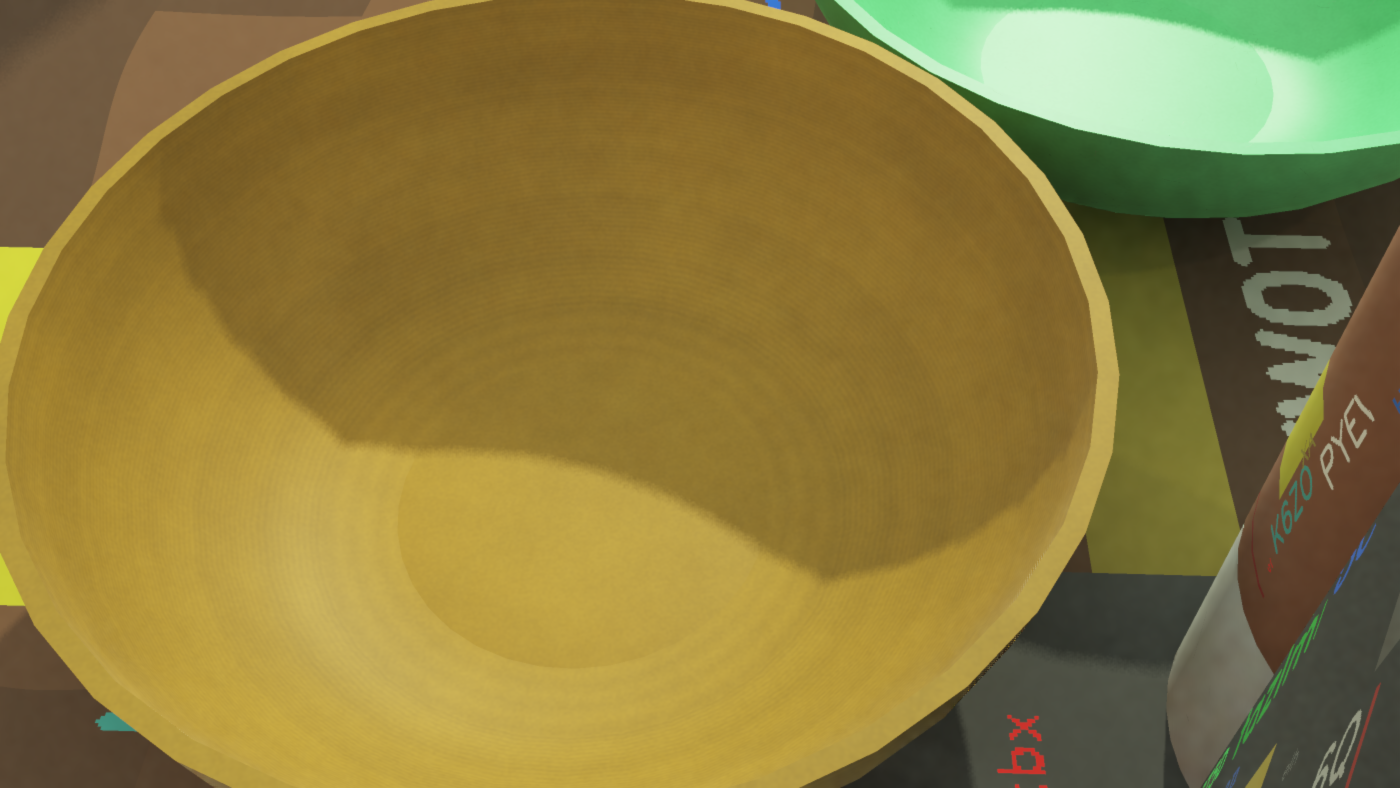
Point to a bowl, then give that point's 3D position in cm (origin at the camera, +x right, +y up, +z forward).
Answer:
(554, 406), at (-2.7, -0.2, 26.2)

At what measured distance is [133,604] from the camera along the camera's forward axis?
20.4 centimetres

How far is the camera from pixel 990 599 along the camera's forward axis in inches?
7.87

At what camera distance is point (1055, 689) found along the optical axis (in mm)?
229

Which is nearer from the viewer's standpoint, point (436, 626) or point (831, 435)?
point (436, 626)

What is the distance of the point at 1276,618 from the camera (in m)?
0.182

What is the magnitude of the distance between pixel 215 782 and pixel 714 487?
10.7 centimetres

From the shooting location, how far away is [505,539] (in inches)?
9.57

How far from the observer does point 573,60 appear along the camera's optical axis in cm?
26.7

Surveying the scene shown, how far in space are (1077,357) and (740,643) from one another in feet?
0.232

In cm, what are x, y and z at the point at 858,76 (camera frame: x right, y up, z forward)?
(2.8, 5.7, 25.0)

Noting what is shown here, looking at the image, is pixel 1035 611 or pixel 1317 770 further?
pixel 1035 611

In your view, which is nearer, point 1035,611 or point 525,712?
point 1035,611

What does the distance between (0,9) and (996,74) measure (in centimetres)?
24.5

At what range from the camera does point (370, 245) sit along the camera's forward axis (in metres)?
0.266

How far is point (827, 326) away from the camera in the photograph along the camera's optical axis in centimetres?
26.2

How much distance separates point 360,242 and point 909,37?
137mm

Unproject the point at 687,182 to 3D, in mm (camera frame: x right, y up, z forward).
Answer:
(-2, 41, 273)
